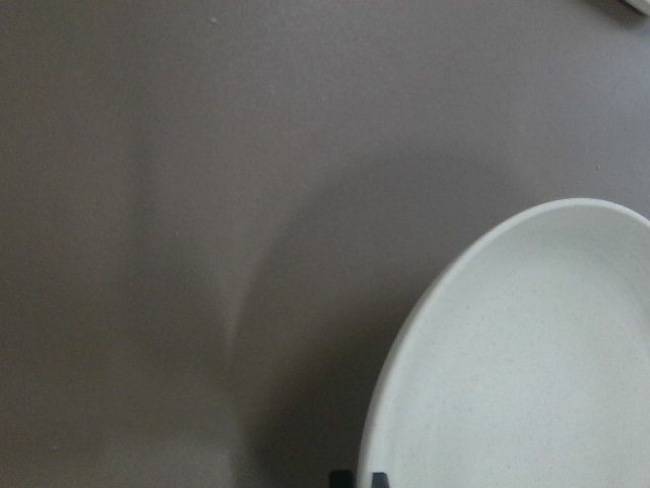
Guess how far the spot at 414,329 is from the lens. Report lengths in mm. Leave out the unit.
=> 161
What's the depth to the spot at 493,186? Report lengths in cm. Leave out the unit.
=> 22.7
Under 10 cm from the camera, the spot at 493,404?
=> No.
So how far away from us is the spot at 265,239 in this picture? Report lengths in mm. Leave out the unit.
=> 173
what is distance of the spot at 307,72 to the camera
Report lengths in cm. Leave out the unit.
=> 18.2
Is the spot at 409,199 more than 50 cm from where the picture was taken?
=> No.
